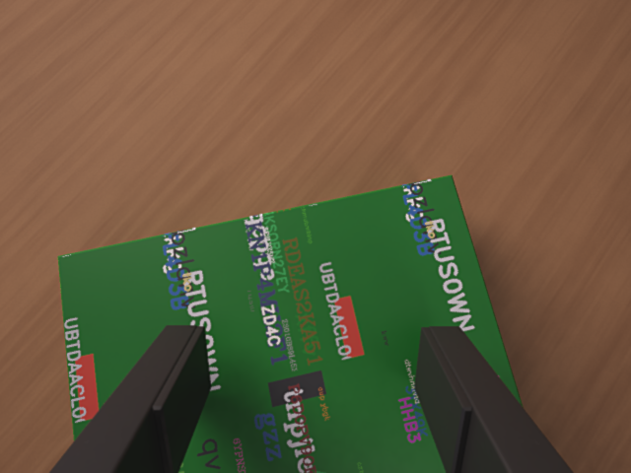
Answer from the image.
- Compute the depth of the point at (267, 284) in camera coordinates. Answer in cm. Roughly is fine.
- 11cm
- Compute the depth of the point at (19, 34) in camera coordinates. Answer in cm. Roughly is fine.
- 16cm
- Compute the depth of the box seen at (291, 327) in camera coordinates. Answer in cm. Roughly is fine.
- 11cm
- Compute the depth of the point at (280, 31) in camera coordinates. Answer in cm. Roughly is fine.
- 16cm
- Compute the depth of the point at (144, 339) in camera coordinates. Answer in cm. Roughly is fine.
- 11cm
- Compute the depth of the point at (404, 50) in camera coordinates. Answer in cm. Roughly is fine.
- 16cm
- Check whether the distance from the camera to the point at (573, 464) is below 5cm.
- no
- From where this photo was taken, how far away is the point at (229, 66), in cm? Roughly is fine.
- 16cm
